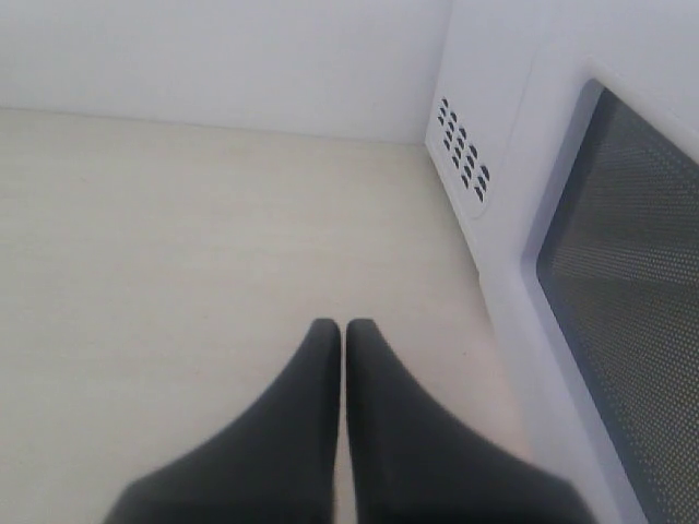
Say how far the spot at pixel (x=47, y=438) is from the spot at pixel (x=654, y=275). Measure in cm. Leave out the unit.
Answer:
31.7
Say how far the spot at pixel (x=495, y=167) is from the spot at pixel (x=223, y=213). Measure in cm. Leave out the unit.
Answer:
24.9
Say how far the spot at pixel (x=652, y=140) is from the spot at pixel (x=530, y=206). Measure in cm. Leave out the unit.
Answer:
12.6
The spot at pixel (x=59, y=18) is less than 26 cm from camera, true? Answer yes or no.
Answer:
No.
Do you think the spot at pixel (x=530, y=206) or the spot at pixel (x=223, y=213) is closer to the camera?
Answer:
spot at pixel (x=530, y=206)
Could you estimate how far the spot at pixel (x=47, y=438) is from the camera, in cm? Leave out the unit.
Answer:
29.6
